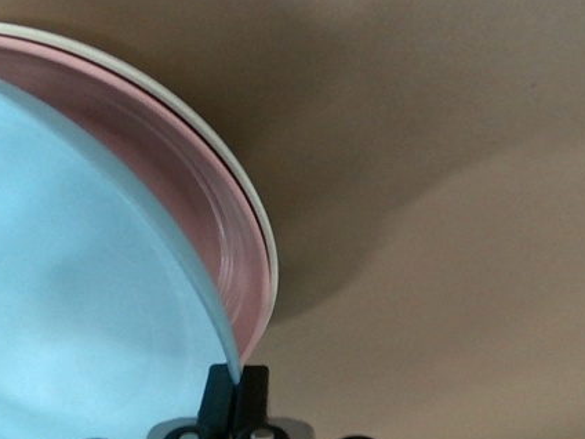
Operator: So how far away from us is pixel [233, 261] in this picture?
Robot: Approximately 21.1 centimeters.
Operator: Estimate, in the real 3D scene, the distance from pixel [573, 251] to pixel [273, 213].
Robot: Straight line: 12.4 centimeters.
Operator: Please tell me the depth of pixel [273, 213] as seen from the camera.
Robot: Its depth is about 21.7 centimeters.
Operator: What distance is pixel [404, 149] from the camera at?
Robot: 19.9 centimeters.
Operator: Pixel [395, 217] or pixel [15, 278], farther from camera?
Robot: I'd go with pixel [395, 217].
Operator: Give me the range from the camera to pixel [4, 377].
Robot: I'd say 20.2 centimeters.
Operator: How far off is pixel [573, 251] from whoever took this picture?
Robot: Estimated at 22.2 centimeters.
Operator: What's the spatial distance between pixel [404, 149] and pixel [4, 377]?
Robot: I'd say 17.5 centimeters.
